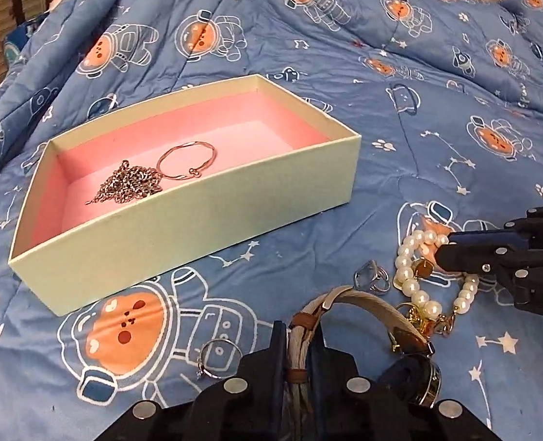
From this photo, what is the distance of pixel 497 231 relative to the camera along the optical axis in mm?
148

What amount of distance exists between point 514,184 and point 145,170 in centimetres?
34.4

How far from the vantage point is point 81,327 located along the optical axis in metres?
0.126

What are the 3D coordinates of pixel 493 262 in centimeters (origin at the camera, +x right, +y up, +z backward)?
(11.9, -2.0, -12.7)

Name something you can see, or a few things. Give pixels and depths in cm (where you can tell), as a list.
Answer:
- wristwatch (376, 313): 12.0 cm
- thin rose-gold bangle (185, 160)
- silver ring (370, 276)
- silver chain (129, 181)

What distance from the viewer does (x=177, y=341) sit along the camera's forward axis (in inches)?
4.88

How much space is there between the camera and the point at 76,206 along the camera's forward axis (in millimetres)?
204

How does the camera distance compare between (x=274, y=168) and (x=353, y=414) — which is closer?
(x=353, y=414)

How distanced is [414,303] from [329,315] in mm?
45

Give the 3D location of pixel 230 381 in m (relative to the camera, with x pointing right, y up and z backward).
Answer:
(-0.013, -0.046, -0.077)

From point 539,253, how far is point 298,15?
0.486m

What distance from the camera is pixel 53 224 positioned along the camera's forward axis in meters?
0.172

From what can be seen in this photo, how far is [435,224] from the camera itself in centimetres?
18.8

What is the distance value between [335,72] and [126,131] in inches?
12.36

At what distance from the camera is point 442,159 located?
0.252 m

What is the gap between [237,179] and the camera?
140 millimetres

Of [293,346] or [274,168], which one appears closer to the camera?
[293,346]

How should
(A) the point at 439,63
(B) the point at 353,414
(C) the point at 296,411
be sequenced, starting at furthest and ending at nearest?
(A) the point at 439,63 → (C) the point at 296,411 → (B) the point at 353,414
